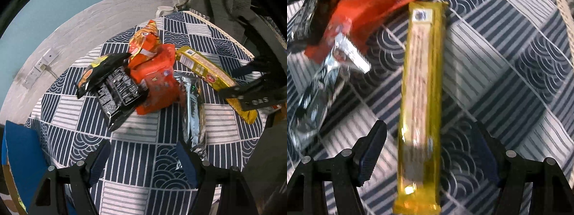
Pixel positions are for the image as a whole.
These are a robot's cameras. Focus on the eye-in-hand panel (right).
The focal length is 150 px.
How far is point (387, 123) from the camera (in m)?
0.143
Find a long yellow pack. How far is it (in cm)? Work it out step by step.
Position in the image: (422, 84)
Edges: (400, 108), (441, 109)
Size in pixels = √((441 - 400)² + (109 - 108)²) = 41 px
True size ≈ 3.2 cm
Depth = focal length · true size / size in pixels = 150 · 3.2 / 41 = 11.7 cm
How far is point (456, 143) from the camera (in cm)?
13.8
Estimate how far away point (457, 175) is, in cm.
12.7
